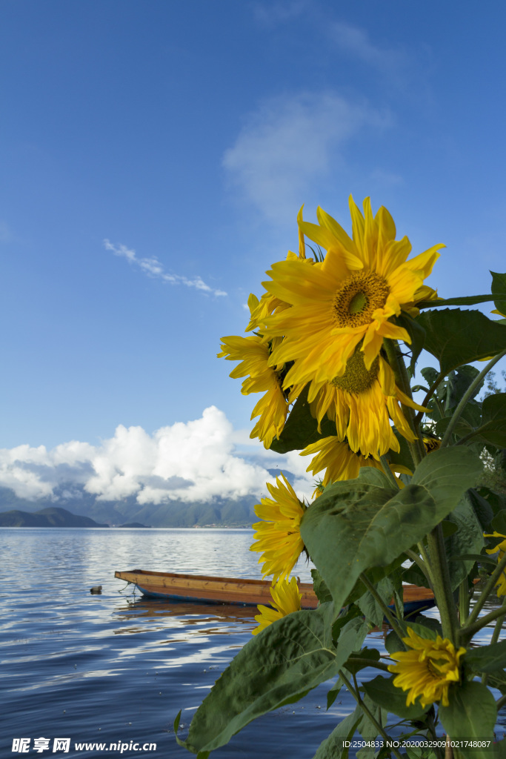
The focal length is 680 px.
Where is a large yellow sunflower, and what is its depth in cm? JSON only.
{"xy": [344, 294], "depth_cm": 76.0}
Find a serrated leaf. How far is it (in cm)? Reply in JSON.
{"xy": [364, 530], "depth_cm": 65.2}
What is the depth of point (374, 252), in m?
0.740
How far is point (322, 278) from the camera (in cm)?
76.5
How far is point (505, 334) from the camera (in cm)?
79.5
